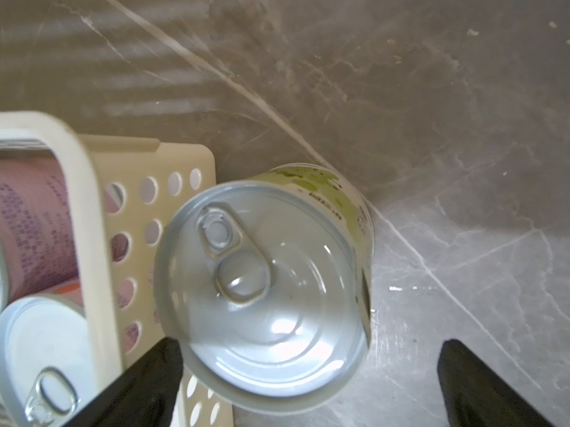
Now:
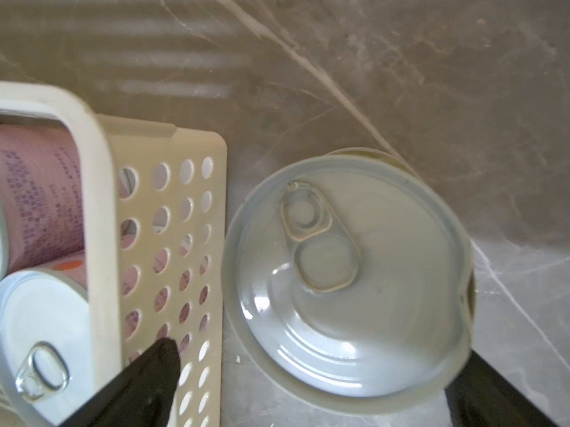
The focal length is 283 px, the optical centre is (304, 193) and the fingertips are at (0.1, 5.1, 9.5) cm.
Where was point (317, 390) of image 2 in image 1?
[255, 395]
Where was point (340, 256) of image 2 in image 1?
[253, 270]
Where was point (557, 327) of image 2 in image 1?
[491, 316]
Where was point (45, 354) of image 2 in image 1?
[52, 379]
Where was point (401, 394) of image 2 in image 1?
[324, 390]
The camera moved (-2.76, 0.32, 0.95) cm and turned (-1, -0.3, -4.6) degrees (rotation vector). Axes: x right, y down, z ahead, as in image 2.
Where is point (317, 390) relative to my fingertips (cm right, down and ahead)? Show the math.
Match in image 1: (255, 395)
Lens distortion: small
Corrected for the turn = (255, 395) rotated by (1, 0.3, 4.6) degrees = (241, 383)
Disparity in x = 241 - 317 = -76 px
Pixels from centre = 241 - 304 = -63 px
Depth = (focal length * move right - pixels from centre * move ahead) / disparity = (283 * (-2.76) - (-63) * 0.95) / (-76) = (-781.08 - (-59.85)) / (-76) = -721.23 / (-76) = 9.5 cm
Right of the camera ≈ 0.4 cm
Down from the camera ≈ 6.2 cm
Offset = (right, down, depth) - fingertips = (0.4, 6.2, 9.5) - (0.1, 5.1, 9.5) = (0.3, 1.1, 0.0) cm
Between the fingers? yes
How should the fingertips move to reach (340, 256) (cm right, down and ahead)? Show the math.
Match in image 1: (253, 270)
Lens distortion: small
Corrected for the turn = (253, 270) rotated by (1, 0.3, 4.6) degrees = (249, 260)
Disparity in x = 249 - 340 = -91 px
Pixels from centre = 249 - 304 = -55 px
Depth = (focal length * move right - pixels from centre * move ahead) / disparity = (283 * (-2.76) - (-55) * 0.95) / (-91) = (-781.08 - (-52.25)) / (-91) = -728.83 / (-91) = 8.0 cm
Right of the camera = (x - centre x) * depth / focal length = (340 - 304) * 8.0 / 283 = 1.0 cm
Down from the camera = (y - centre y) * depth / focal length = (256 - 193) * 8.0 / 283 = 1.8 cm
Offset = (right, down, depth) - fingertips = (1.0, 1.8, 8.0) - (0.1, 5.1, 9.5) = (0.9, -3.3, -1.5) cm
Between the fingers? no
